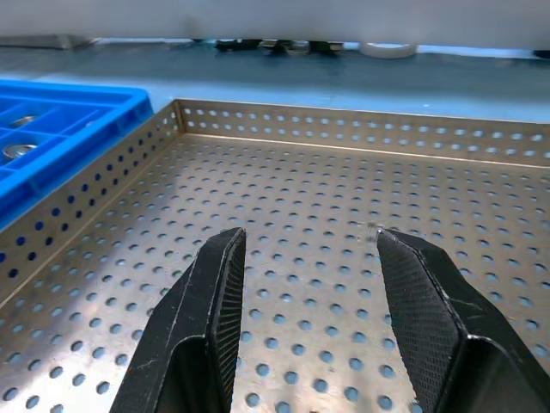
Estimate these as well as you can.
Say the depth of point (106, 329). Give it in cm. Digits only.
19.3
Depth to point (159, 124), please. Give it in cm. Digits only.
33.6
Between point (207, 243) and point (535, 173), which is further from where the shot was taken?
point (535, 173)
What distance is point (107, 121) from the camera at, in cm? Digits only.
28.0
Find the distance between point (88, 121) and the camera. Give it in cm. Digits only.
33.3
